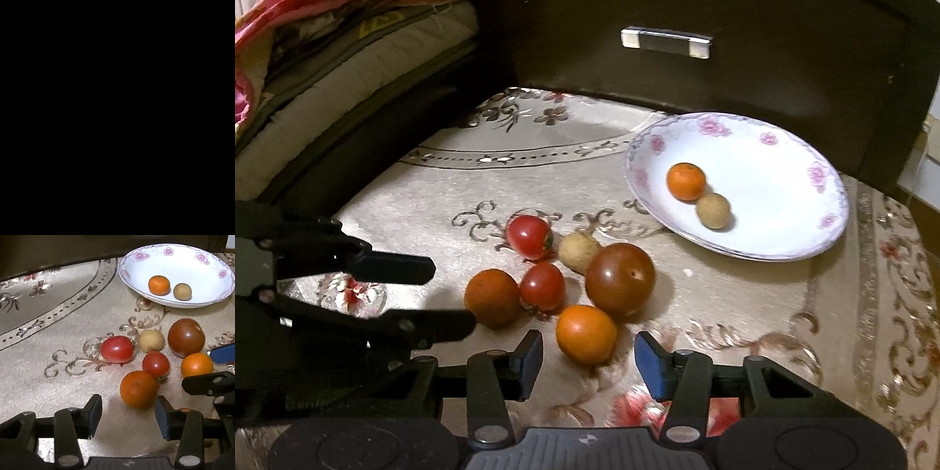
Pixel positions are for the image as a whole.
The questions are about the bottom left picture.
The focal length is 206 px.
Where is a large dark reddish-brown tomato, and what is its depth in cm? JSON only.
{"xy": [186, 337], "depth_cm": 20.0}
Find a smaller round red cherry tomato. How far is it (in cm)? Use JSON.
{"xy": [155, 365], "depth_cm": 19.5}
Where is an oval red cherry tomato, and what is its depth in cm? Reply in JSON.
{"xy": [116, 349], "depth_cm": 20.9}
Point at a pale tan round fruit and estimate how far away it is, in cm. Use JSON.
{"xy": [151, 340], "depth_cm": 21.7}
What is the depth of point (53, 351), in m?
0.233
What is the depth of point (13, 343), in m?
0.242
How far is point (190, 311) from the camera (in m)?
0.271
